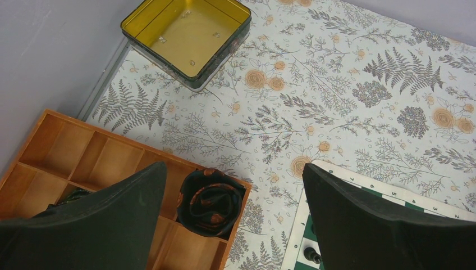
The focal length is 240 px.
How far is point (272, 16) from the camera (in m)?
0.489
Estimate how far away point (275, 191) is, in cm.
40.2
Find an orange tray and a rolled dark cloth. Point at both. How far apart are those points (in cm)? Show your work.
Orange tray: at (67, 146), depth ≈ 40.3 cm
Rolled dark cloth: at (210, 199), depth ≈ 34.5 cm
Gap across the image ≈ 26.0 cm
Depth gap = 40.3 − 34.5 = 5.8 cm
Distance = √(gap across the image² + depth gap²) = √(26.0² + 5.8²) = 26.6 cm
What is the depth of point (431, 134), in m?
0.437
